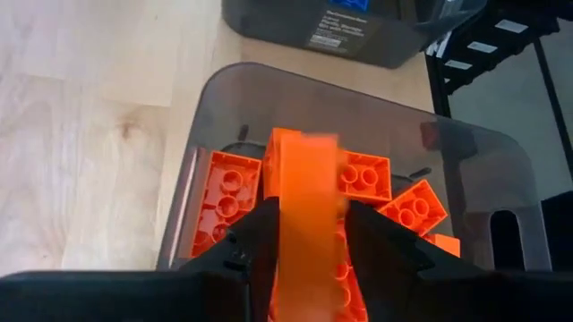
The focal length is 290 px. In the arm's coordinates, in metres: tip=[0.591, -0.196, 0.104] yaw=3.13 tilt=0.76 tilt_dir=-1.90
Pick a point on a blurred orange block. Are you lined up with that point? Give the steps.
Blurred orange block: at (306, 215)
Spot straight below the gripper: (315, 214)
Offset right in the image ≈ -0.008 m
Offset up in the image ≈ -0.003 m
Image right, in the arm's axes = (cos(yaw), sin(yaw)) = (cos(3.13), sin(3.13)) = (-1.000, 0.012)
Image up, in the arm's axes = (-sin(yaw), cos(yaw)) = (-0.012, -1.000)
Move = offset right × image right + offset up × image up = -0.008 × (-1.000, 0.012) + (-0.003) × (-0.012, -1.000) = (0.008, 0.003) m
New position = tip + move = (0.591, -0.196) + (0.008, 0.003) = (0.599, -0.193) m
Distance to move = √(0.008² + 0.003²) = 0.009 m
Lined up (within 0.02 m)? 0.009 < 0.02, so yes
